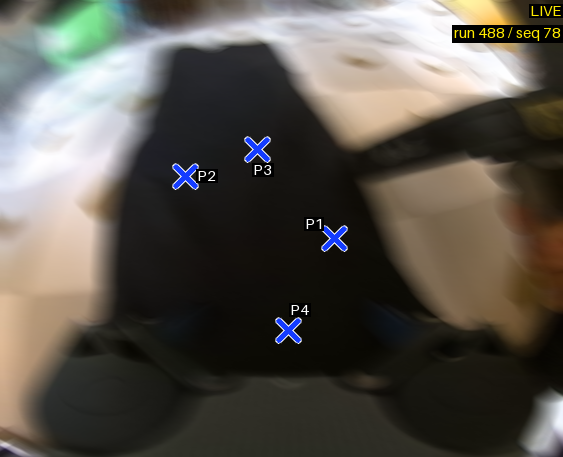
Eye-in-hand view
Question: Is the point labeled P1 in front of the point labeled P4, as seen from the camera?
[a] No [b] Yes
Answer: [a] No

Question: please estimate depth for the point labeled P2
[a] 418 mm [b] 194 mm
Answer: [b] 194 mm

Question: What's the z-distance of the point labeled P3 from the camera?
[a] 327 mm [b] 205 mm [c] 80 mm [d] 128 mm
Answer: [b] 205 mm

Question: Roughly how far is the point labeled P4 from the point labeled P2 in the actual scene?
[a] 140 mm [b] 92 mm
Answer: [a] 140 mm

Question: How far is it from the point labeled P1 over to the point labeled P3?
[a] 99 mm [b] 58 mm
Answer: [a] 99 mm

